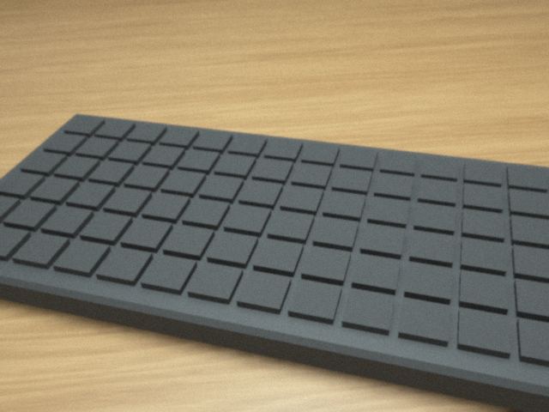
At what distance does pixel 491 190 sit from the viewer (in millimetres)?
244

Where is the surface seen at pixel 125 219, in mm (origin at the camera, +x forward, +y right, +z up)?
(238, -64, -6)

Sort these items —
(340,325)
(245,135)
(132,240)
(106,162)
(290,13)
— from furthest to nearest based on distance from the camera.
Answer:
(290,13), (245,135), (106,162), (132,240), (340,325)

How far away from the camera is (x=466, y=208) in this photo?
238 mm

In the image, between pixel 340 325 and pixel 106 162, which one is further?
pixel 106 162

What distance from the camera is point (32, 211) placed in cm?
24.5

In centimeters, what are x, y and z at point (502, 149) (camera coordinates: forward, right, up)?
(30.1, 12.3, 3.0)

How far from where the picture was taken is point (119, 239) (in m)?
0.232

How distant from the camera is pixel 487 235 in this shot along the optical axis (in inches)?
8.67

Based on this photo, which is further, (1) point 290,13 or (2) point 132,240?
(1) point 290,13

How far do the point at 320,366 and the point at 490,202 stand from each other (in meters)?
0.106

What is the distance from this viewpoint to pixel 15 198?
0.253 m

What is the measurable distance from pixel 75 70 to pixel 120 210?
20.8 centimetres

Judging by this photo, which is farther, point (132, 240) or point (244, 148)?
point (244, 148)

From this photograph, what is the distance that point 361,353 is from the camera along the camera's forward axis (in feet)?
0.600

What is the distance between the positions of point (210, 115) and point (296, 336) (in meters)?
0.192

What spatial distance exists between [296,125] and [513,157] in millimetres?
121

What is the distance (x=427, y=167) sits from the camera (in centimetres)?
26.0

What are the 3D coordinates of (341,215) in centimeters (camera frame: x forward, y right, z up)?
(23.5, 2.8, -0.4)

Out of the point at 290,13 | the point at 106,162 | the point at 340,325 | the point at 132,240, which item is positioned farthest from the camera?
the point at 290,13

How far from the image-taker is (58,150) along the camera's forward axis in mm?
286
